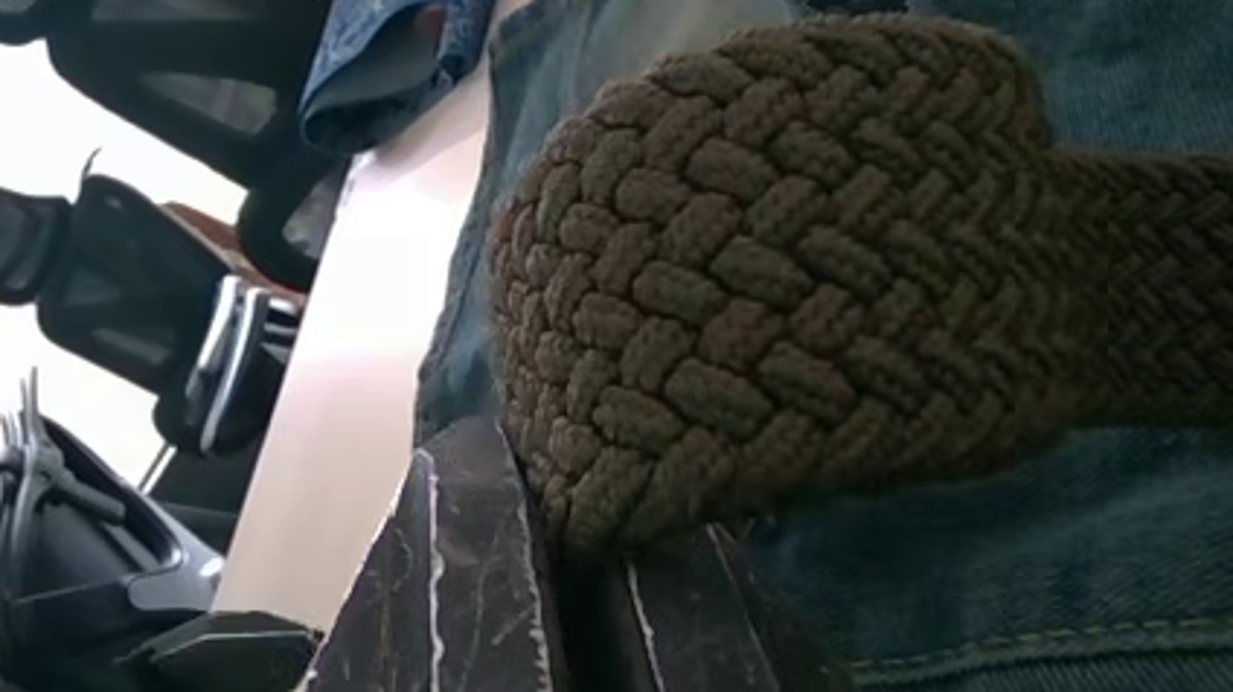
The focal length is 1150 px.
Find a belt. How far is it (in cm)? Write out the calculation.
Pixel: (777, 257)
Opposite edges: (904, 19), (974, 474)
Size in pixels = sqrt((974 - 904)**2 + (474 - 19)**2) = 460 px
Actual size ~ 3.1 cm
Distance = focal length * actual size / size in pixels = 1150 * 3.1 / 460 = 7.8 cm
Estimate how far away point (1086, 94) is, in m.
0.175
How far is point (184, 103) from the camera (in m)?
1.352
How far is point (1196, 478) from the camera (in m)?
0.136
